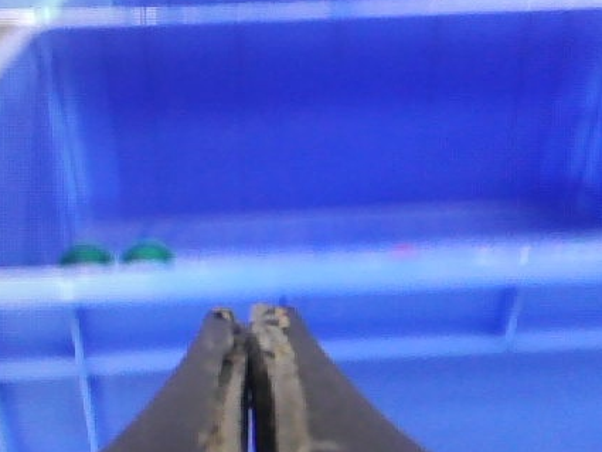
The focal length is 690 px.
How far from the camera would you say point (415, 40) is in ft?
1.614

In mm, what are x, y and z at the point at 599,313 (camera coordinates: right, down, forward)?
(93, 27, 228)

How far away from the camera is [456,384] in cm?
23.8

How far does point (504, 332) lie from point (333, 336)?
2.13 inches

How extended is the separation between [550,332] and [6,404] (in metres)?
0.174

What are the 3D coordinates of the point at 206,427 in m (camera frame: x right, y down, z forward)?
(-0.011, 0.022, 0.077)

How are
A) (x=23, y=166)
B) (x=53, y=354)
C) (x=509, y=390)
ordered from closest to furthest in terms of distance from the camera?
(x=53, y=354), (x=509, y=390), (x=23, y=166)

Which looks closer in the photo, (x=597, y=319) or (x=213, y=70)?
(x=597, y=319)

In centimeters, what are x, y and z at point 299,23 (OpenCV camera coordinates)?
(-0.1, -14.0, 47.5)

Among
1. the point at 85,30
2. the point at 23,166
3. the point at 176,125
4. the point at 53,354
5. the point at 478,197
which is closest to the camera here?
the point at 53,354

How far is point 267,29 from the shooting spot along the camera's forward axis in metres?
0.474

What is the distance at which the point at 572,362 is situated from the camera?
239mm

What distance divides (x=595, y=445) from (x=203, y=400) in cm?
22.1

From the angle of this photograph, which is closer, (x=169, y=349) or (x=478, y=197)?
(x=169, y=349)

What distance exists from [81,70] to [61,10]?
0.085 m

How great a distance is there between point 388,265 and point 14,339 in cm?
11.4

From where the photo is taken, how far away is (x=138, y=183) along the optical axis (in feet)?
1.708

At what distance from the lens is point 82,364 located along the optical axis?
0.696 ft

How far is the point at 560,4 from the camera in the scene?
0.494 m

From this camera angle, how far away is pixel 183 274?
0.206 m

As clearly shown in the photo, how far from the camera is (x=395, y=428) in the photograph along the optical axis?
0.259 feet

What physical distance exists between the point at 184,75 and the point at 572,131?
0.295 m

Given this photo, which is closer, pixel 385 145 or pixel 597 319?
pixel 597 319
